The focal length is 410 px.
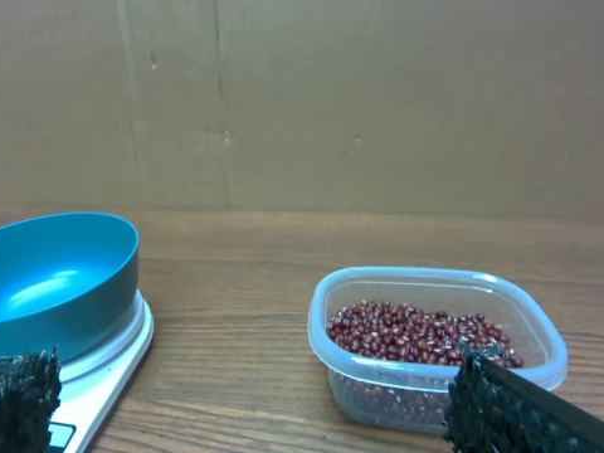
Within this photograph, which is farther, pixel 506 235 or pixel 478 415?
pixel 506 235

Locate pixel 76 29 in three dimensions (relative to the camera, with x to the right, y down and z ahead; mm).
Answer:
(-326, -285, 553)

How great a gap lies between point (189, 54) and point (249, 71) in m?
0.089

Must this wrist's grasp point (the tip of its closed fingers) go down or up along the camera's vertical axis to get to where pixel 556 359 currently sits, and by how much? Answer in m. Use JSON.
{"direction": "down", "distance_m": 0.045}

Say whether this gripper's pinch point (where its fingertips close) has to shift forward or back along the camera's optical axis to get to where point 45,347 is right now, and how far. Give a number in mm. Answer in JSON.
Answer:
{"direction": "forward", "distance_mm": 167}

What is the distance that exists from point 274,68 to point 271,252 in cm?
25.3

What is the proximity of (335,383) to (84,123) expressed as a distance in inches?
21.96

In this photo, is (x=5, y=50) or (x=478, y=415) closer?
(x=478, y=415)

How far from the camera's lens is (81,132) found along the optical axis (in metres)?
0.618

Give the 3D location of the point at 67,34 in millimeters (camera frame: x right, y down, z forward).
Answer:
(-342, -280, 557)

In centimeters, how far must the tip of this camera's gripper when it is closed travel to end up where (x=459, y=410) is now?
4.7

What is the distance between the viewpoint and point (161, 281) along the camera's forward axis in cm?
46.4

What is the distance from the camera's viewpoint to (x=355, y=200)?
0.629 metres

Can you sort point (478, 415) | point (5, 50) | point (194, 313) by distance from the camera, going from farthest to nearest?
point (5, 50) → point (194, 313) → point (478, 415)

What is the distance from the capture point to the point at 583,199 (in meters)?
0.601

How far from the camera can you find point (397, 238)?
561 mm

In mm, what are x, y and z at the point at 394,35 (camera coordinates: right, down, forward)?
(116, -243, 532)

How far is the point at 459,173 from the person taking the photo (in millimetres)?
599

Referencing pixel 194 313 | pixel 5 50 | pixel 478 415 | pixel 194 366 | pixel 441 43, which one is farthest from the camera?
pixel 5 50

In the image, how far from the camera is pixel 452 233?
1.878 ft

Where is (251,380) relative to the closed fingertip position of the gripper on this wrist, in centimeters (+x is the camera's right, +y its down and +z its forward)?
(-3.2, 9.2, 23.7)

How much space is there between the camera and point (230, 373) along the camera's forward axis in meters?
0.338

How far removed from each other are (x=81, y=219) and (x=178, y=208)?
11.11 inches

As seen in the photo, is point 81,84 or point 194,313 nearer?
point 194,313

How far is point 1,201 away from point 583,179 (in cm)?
92.5

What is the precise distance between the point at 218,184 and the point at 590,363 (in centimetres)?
49.4

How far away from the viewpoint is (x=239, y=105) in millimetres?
582
